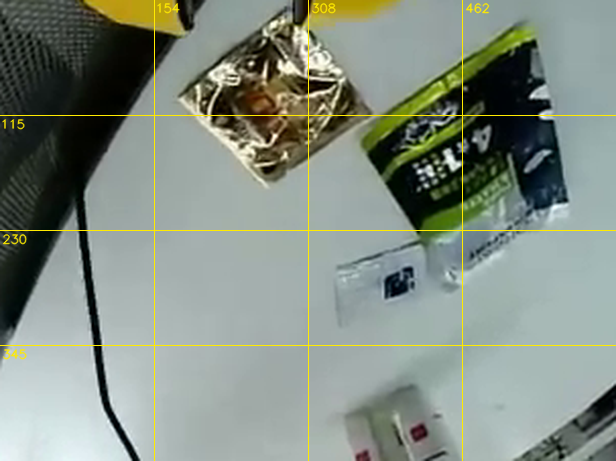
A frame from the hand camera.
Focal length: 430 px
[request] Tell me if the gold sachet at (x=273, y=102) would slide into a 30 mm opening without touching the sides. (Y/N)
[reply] N
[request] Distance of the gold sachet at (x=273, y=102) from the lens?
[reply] approx. 182 mm
